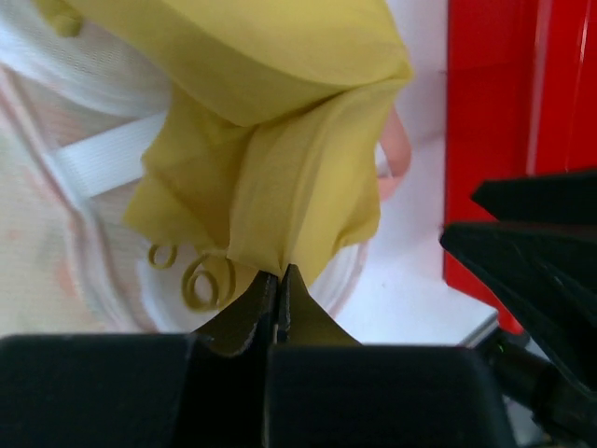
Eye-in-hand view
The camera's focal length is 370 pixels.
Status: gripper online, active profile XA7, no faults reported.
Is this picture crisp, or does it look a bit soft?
A bit soft and blurry
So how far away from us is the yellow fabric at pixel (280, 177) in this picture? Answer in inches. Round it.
5
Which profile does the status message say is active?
XA7
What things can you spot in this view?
Yellow fabric, pale cloth, black gripper parts, a red object
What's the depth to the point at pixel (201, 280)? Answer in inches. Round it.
7
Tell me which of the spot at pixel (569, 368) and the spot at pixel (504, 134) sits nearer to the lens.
spot at pixel (569, 368)
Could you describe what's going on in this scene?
A black gripper reaches in from the bottom edge, with its tips at a bunched piece of yellow fabric. Pale cloth lies beneath and around the fabric on a light surface. A bright red object and some dark, pointed parts are on the right.
